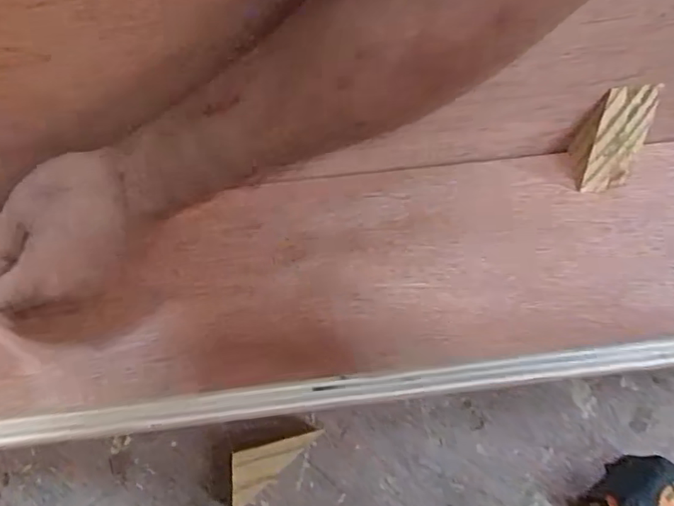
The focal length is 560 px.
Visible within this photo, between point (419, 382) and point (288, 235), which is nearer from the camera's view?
point (419, 382)

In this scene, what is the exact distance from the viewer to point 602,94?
42.6 cm

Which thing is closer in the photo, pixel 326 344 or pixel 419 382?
pixel 419 382

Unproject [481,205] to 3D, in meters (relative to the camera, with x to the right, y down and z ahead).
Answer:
(0.103, -0.034, 0.442)

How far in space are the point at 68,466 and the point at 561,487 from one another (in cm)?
33.3

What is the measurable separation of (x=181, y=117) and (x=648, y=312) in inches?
13.82

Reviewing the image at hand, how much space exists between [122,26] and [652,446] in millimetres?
434

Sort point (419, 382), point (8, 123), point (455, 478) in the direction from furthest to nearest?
point (455, 478)
point (8, 123)
point (419, 382)

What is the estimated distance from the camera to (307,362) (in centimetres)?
38.2

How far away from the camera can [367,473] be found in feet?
1.258

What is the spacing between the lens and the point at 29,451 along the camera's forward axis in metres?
0.344

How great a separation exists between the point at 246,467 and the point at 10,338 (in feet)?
0.611

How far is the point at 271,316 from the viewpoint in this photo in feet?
1.271

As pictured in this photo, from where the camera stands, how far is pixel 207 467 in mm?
365

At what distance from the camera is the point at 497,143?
43.6cm

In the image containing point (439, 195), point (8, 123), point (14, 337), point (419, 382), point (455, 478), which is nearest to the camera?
point (419, 382)

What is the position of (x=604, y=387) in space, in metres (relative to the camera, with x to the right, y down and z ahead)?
(0.185, 0.097, 0.435)

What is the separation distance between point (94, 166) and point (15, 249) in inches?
3.02

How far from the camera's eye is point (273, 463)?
0.341 m

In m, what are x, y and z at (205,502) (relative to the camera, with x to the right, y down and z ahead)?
(-0.089, 0.167, 0.358)

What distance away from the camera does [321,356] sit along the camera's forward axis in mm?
386

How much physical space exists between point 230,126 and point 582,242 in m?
0.297

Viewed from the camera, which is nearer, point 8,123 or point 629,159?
point 8,123
